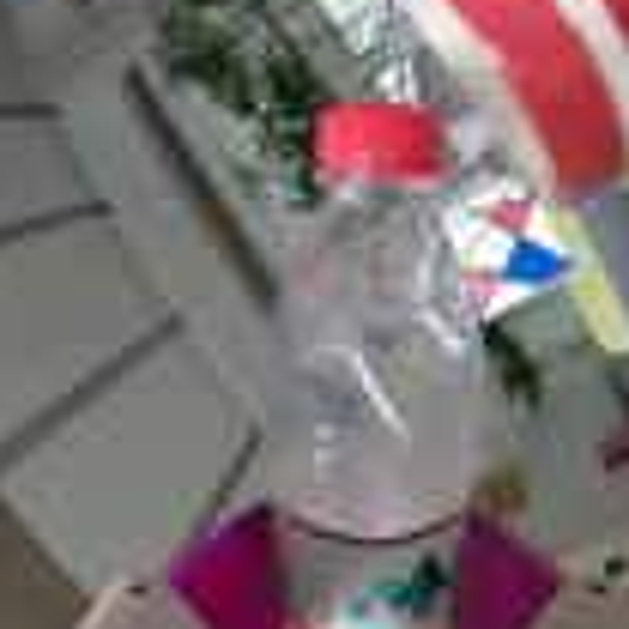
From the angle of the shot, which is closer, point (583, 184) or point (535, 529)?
point (583, 184)

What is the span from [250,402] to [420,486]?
185.10 inches

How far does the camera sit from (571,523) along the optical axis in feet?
14.63

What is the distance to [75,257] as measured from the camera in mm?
3716

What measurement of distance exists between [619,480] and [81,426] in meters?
4.84

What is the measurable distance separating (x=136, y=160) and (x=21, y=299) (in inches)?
95.13

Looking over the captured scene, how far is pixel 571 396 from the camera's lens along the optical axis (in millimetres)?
6347

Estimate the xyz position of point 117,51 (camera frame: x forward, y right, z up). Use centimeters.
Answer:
(407.4, -181.3, 231.1)

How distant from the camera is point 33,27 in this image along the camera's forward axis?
167.73 inches

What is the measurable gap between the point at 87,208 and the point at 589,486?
5.44 metres

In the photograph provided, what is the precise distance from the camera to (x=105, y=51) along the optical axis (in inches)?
155.78

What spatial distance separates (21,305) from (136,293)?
122.5 cm

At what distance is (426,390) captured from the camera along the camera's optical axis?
128mm

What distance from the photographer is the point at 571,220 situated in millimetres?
705

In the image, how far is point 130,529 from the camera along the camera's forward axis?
9.551 ft

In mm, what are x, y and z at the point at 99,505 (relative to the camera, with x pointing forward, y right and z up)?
(2818, -1294, -1130)

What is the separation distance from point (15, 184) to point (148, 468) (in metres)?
2.29

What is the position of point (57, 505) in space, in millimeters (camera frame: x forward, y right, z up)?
(2549, -1447, -1058)

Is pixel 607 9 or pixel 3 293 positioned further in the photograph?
pixel 3 293

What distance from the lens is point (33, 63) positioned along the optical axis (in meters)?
4.03

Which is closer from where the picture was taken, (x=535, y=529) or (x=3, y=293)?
(x=3, y=293)

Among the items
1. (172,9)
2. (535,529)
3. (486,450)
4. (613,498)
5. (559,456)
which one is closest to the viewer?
(172,9)

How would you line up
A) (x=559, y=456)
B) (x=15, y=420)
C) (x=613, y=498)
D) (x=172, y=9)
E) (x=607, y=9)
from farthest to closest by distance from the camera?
(x=559, y=456) > (x=613, y=498) > (x=172, y=9) > (x=15, y=420) > (x=607, y=9)
